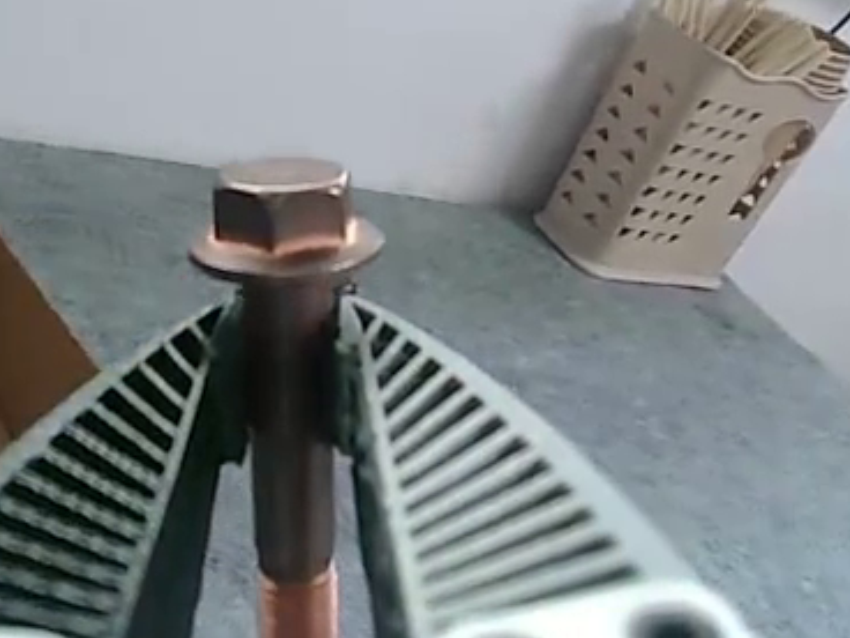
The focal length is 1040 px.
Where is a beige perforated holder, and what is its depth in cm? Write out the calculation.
Pixel: (694, 144)
Edge pixels: (624, 278), (739, 64)
Span in the image = √((739 - 624)² + (278 - 64)²) = 243 px
Actual span ≈ 14.9 cm
Distance = focal length × actual span / span in the image = 1040 × 14.9 / 243 = 63.8 cm
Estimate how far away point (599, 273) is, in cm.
64.3
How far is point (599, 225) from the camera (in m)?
0.631
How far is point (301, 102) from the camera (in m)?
0.562
